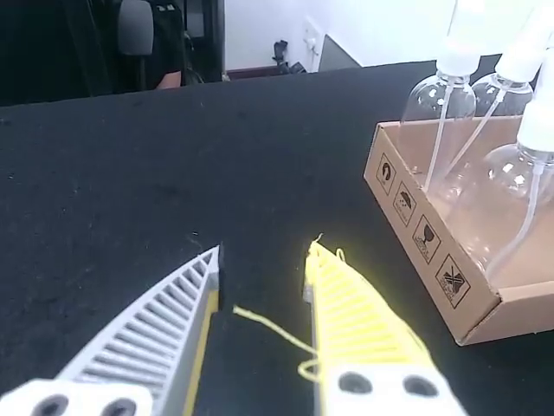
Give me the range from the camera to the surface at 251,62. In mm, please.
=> It's about 1469 mm away.
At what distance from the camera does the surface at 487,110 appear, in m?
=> It's about 0.238 m away.
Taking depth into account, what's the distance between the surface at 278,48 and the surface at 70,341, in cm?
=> It's about 138.8 cm.
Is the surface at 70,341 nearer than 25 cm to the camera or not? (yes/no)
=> Yes
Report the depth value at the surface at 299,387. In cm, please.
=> It's roughly 18.5 cm from the lens.
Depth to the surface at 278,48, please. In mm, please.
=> The surface at 278,48 sits about 1425 mm away.
